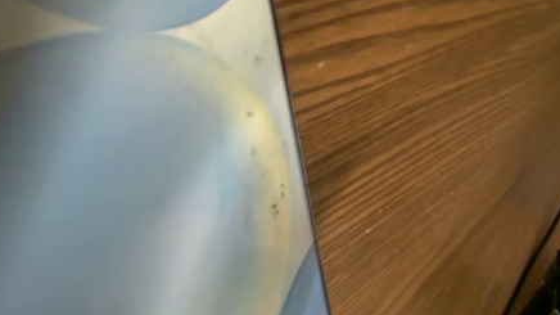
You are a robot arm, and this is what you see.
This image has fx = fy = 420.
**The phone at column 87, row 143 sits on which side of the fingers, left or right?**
left

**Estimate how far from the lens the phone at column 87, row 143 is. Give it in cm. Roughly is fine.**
7

